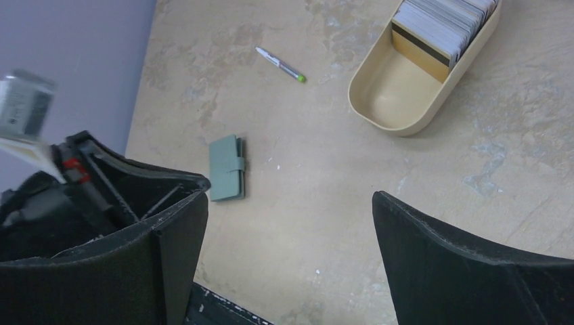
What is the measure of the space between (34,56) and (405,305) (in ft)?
2.661

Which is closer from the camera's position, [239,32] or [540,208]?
[540,208]

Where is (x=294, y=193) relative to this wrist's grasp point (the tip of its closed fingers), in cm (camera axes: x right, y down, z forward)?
(0.4, 2.3, 29.1)

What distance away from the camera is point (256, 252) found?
46.6 cm

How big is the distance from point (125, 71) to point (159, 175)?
0.623 meters

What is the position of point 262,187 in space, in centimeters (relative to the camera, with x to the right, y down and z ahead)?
(-4.8, 3.3, 47.4)

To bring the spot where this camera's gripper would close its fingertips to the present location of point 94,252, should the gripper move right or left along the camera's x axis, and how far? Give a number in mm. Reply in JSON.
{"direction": "left", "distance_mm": 49}

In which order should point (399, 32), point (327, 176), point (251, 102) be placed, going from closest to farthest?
1. point (399, 32)
2. point (327, 176)
3. point (251, 102)

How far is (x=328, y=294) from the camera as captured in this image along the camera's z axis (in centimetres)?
39.0

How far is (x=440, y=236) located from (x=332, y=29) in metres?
0.420

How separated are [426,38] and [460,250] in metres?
0.292

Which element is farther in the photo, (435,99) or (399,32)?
(399,32)

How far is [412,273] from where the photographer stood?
10.0 centimetres

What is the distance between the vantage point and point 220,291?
1.630 feet

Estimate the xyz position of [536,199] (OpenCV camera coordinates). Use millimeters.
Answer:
(239, 31, 285)

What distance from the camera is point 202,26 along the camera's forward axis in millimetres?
620

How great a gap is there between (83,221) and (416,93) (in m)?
0.363

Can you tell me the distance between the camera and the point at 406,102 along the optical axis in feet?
1.188

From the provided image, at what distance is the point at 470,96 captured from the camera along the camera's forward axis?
1.078 ft

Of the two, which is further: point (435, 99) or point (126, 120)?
point (126, 120)

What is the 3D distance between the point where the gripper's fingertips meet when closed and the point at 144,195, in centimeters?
17.4

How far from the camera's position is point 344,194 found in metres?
0.396

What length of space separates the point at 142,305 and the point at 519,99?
372 millimetres

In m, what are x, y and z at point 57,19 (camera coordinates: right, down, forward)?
(-0.506, -0.320, 0.626)

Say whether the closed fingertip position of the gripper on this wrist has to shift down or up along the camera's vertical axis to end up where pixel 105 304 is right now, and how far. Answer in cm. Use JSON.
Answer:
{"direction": "down", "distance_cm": 1.7}

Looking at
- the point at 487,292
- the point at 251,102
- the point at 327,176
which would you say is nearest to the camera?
the point at 487,292

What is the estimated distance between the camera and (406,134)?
349mm
